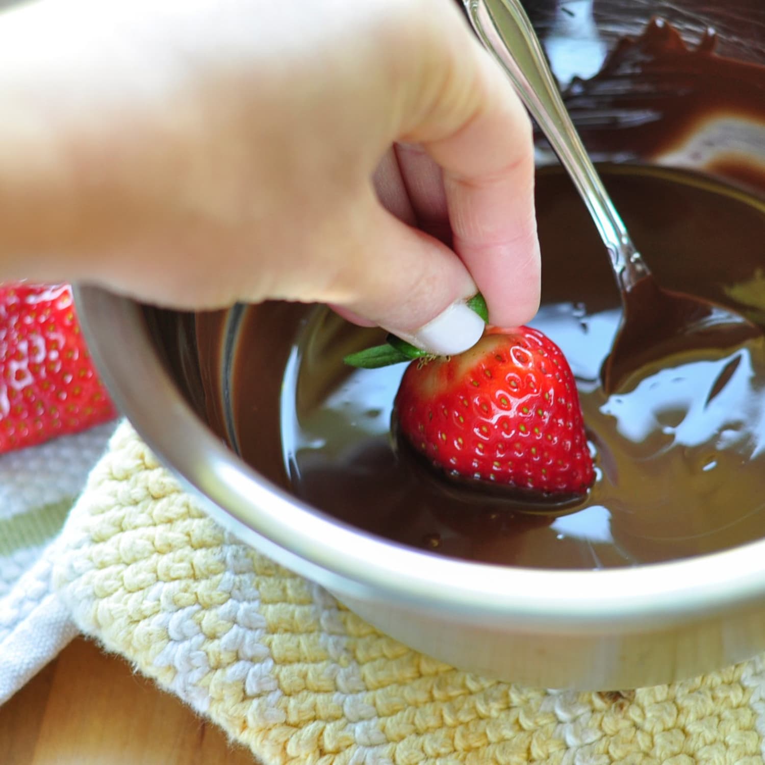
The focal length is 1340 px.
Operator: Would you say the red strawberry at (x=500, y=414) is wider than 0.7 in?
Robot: yes
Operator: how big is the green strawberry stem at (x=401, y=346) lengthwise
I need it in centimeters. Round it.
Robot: Best guess, 3 cm.
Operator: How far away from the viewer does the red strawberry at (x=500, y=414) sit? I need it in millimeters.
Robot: 252 mm, roughly.
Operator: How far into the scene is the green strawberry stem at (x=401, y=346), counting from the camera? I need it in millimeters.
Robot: Close to 248 mm.
